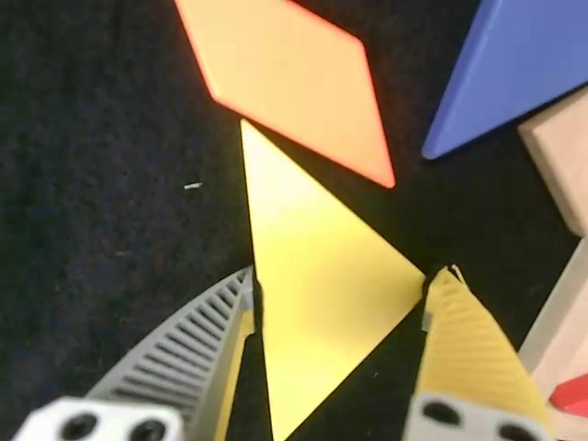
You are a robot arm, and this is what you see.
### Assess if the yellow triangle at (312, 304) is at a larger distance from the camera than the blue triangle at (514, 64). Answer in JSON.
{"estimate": true}

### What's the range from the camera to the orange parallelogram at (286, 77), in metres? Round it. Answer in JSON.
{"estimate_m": 0.10}

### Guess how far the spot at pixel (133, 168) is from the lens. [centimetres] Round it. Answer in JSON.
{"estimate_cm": 11}

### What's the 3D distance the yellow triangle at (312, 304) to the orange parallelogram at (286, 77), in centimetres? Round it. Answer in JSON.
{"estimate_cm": 6}

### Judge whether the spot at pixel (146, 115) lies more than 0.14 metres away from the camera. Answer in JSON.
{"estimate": false}

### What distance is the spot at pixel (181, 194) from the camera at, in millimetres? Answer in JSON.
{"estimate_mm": 108}

